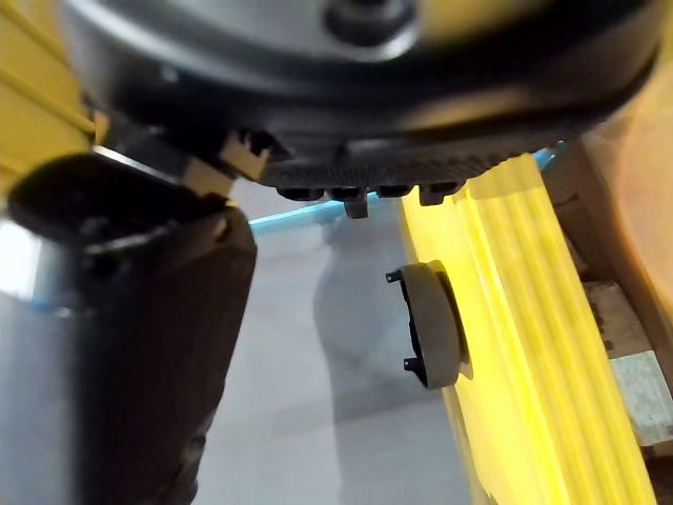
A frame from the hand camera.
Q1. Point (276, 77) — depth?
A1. 1.9 in, roughly.

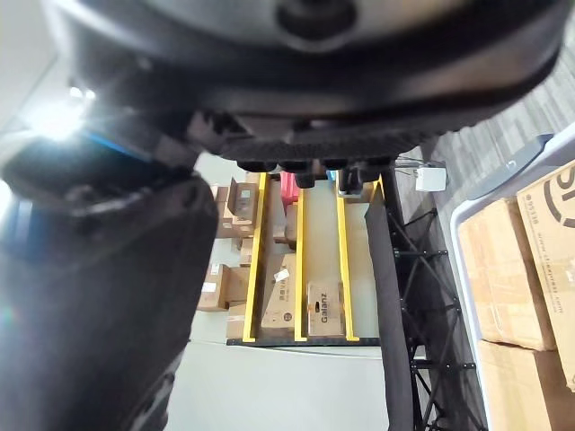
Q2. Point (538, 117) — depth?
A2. 39.4 in, roughly.

